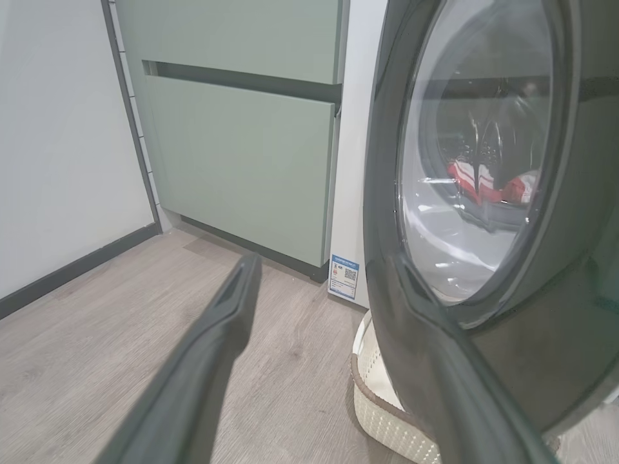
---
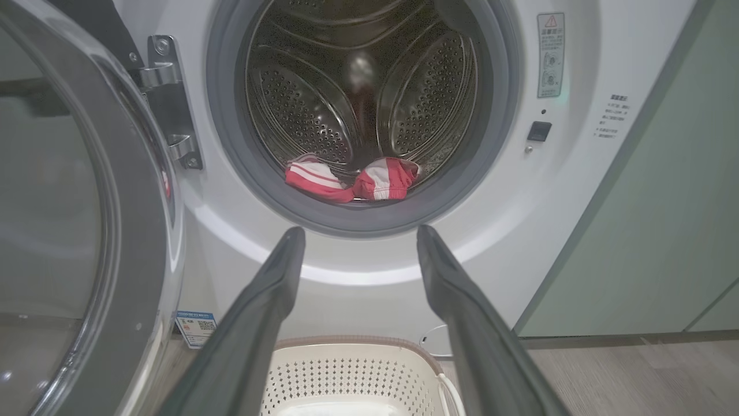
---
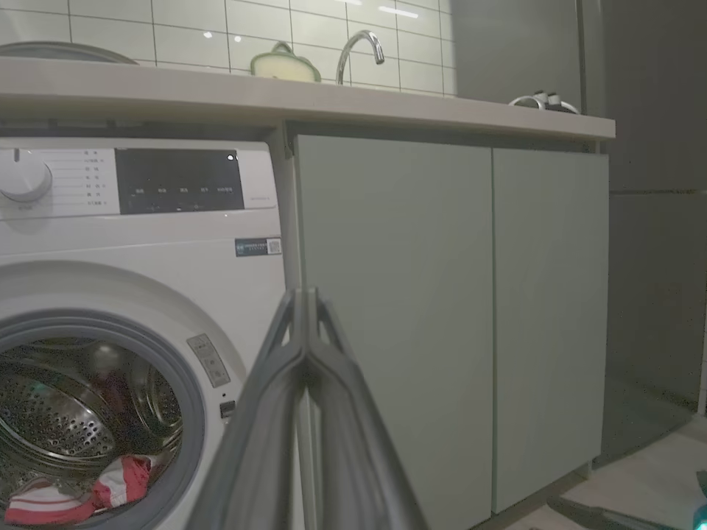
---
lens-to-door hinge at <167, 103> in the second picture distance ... 0.300 m
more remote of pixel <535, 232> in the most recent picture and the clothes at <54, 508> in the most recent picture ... pixel <535, 232> in the most recent picture
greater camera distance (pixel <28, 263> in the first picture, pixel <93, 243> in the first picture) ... pixel <93, 243> in the first picture
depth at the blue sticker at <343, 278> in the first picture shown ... 0.757 m
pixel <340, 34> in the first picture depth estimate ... 0.523 m
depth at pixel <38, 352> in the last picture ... 0.403 m
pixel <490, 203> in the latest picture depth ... 0.738 m
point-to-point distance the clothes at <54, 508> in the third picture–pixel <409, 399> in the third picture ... 0.572 m
